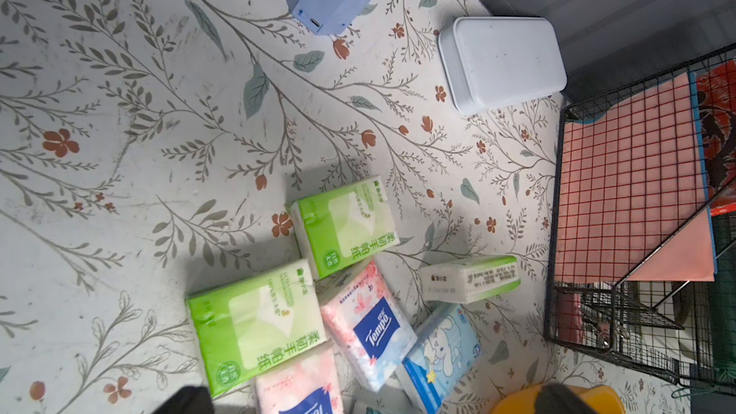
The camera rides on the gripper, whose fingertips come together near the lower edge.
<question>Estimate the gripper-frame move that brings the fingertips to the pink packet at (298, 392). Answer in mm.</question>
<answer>Using the gripper's own axes, the move from the fingertips to the pink packet at (298, 392) is 42 mm to the left, 101 mm down and 78 mm forward.</answer>
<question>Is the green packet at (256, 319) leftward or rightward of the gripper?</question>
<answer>Left, judging by the image.</answer>
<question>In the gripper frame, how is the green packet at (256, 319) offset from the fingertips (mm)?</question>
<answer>Go 65 mm to the left, 58 mm down and 91 mm forward.</answer>
